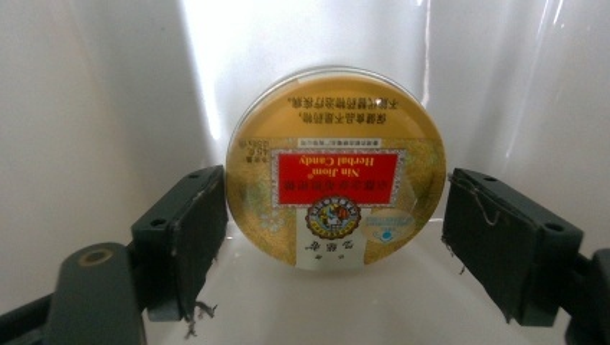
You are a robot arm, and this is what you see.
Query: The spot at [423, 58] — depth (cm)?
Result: 10.6 cm
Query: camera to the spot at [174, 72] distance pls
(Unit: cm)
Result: 10.5 cm
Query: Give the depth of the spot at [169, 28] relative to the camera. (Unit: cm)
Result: 9.8 cm
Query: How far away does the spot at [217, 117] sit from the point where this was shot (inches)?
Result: 4.4 in
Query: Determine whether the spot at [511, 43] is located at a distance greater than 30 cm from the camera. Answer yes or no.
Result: no
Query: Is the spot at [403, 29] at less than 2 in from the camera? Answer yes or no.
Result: no
